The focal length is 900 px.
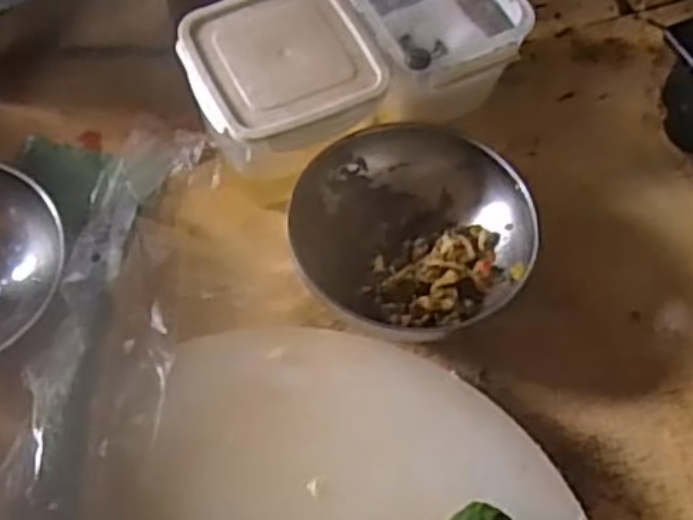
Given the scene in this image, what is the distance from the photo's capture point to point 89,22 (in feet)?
2.683

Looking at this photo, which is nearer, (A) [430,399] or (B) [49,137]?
(A) [430,399]

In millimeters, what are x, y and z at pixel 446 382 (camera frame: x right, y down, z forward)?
(66, 82, 609)

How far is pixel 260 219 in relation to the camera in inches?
28.07

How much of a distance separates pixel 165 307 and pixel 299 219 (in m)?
0.118

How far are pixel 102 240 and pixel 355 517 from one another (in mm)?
245

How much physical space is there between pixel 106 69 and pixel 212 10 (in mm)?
178

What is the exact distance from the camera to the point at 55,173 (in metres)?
0.708

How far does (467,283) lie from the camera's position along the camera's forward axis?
65.7 cm

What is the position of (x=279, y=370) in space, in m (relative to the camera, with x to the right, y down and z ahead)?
(-0.045, 0.074, 0.600)

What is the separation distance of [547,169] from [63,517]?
47.9 cm

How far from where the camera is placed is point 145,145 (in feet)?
2.386

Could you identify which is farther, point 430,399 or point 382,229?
point 382,229

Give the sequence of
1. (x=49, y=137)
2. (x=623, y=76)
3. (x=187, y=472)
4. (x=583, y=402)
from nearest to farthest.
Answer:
(x=187, y=472)
(x=583, y=402)
(x=49, y=137)
(x=623, y=76)

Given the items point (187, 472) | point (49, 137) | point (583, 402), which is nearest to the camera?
point (187, 472)

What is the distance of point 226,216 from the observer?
0.712 m

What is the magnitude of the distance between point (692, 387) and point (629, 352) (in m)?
0.049

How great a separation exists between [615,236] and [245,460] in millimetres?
360

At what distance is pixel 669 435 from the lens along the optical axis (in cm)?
64.0

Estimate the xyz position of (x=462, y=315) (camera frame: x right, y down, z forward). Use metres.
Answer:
(0.081, 0.039, 0.642)

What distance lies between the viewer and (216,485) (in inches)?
21.66

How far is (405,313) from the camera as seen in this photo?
0.631 meters
